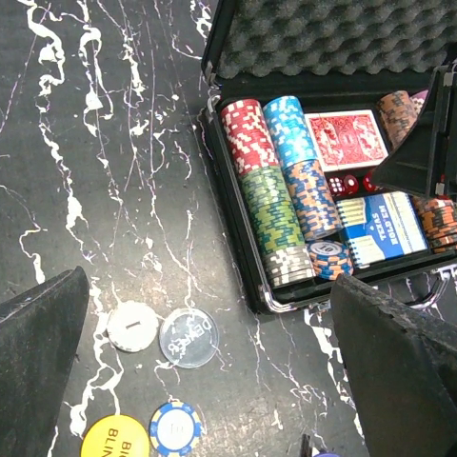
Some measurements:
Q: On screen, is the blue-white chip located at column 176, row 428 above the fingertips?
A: no
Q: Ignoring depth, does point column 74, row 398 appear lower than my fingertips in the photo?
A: yes
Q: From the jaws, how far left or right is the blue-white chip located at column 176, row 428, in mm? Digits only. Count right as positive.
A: -25
